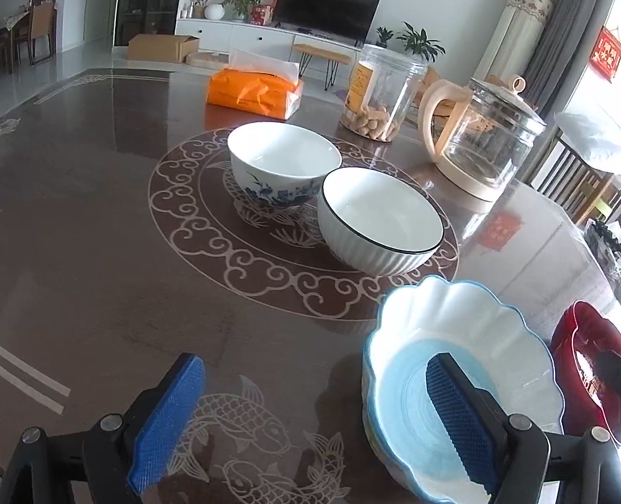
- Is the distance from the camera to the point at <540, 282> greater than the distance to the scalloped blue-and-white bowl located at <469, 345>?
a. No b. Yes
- b
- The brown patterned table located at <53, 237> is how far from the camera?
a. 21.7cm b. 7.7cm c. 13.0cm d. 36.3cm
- a
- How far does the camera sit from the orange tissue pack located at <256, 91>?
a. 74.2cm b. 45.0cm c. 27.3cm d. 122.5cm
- b
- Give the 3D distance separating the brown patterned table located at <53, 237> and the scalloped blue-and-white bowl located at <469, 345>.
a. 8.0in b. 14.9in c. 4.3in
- b
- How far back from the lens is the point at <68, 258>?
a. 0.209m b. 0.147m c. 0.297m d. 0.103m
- a
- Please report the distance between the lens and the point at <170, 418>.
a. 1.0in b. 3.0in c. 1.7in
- b
